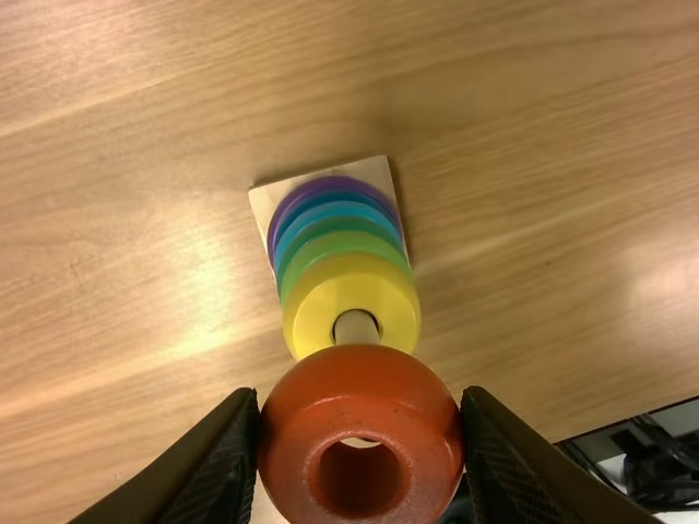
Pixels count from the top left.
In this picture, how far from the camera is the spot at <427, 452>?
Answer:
Roughly 3.2 in
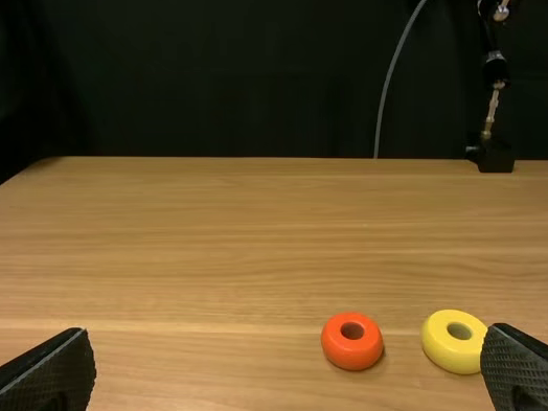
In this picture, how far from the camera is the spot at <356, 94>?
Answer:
Roughly 25.7 in
